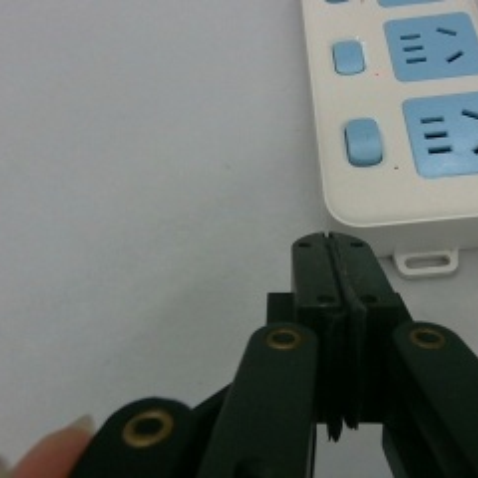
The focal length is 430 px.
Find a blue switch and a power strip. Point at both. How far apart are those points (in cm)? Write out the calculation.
Blue switch: pixel (365, 146), depth ≈ 14.8 cm
Power strip: pixel (431, 186), depth ≈ 14.2 cm
Offset across the image ≈ 2.5 cm
Depth offset = 14.8 - 14.2 = 0.6 cm
Straight-line distance = √(offset across the image² + depth offset²) = √(2.5² + 0.6²) = 2.6 cm
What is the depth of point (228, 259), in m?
0.17
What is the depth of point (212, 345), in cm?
15.4
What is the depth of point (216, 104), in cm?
20.3
